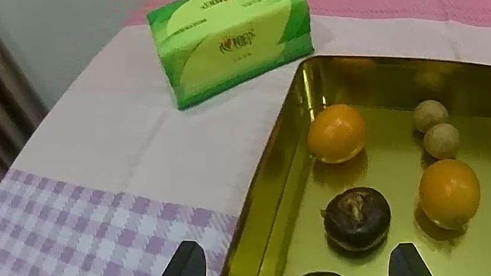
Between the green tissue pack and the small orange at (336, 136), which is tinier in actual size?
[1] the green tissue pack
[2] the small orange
[2] the small orange
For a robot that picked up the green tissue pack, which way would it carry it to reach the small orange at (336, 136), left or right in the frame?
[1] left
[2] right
[2] right
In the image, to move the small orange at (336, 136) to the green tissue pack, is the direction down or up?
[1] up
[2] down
[1] up
